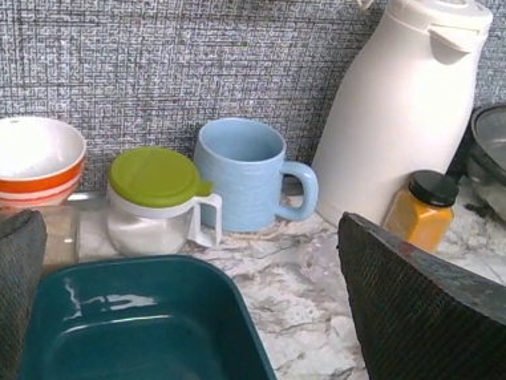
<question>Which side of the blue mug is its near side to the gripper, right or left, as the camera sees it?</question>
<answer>left</answer>
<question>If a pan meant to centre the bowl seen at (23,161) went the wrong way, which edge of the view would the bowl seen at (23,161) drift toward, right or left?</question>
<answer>left</answer>
